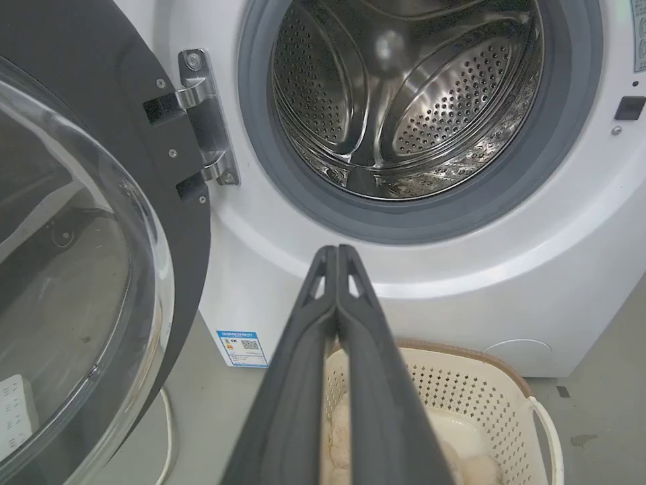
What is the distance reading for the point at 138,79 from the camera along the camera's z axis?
250 millimetres

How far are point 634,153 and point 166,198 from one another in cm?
45.6

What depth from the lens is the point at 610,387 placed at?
0.540 metres

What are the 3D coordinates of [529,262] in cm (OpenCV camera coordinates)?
(25.3, 2.5, 38.8)

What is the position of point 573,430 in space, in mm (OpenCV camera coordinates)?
(401, 303, 499)

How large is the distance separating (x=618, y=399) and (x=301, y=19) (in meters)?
0.758

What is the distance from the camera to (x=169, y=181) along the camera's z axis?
297 mm

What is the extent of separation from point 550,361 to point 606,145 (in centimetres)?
36.2

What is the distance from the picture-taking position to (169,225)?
0.306 meters

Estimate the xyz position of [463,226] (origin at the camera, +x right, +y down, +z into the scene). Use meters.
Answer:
(0.166, -0.019, 0.383)

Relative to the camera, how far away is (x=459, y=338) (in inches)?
19.27

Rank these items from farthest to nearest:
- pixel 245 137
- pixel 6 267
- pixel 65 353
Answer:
pixel 245 137
pixel 65 353
pixel 6 267

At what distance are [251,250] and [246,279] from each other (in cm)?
5.5

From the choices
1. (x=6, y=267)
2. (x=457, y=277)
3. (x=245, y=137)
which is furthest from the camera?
(x=457, y=277)

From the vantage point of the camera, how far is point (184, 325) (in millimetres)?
356

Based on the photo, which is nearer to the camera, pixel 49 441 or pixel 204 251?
pixel 49 441

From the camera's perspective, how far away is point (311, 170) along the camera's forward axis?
439mm

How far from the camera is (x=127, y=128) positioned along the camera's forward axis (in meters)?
0.251

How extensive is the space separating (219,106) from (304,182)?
0.122 metres

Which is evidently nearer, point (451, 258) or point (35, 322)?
point (35, 322)

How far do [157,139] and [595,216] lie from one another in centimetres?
44.7

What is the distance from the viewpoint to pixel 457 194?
1.386 feet

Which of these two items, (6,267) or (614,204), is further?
(614,204)
